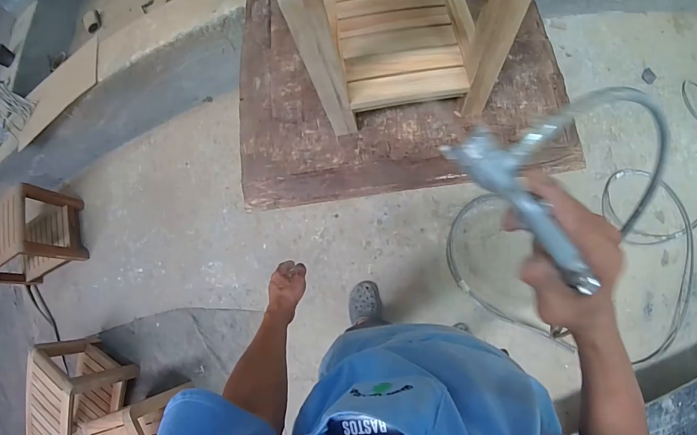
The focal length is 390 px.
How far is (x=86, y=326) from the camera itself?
152.4 centimetres

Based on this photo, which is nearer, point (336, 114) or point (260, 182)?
point (336, 114)

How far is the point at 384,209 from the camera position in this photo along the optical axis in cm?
138.5

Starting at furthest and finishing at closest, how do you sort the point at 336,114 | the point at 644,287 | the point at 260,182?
the point at 644,287 > the point at 260,182 > the point at 336,114

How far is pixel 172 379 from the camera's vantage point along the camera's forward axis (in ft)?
4.703

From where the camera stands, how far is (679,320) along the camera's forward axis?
3.632 feet

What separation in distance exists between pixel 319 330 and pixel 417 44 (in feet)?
3.368

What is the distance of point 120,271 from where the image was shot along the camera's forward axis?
1.515 metres

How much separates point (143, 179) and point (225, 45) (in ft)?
2.369

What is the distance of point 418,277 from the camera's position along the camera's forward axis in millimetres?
1354

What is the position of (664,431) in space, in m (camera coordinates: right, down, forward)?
(1.089, 0.746, 0.839)

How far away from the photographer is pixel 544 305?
221 mm

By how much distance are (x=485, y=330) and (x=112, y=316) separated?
162.9 cm

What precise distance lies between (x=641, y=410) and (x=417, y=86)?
592 millimetres

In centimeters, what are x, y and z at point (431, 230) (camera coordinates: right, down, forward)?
(29.3, 4.5, 133.5)

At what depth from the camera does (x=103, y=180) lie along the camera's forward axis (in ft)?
5.135

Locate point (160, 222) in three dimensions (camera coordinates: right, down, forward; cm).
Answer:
(-81.5, 1.0, 151.7)

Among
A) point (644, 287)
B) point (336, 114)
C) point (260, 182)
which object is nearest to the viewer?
point (336, 114)

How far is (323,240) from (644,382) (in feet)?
4.789

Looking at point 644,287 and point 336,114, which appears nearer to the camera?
point 336,114

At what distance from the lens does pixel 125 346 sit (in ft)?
4.769

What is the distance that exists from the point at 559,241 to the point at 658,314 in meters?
1.519
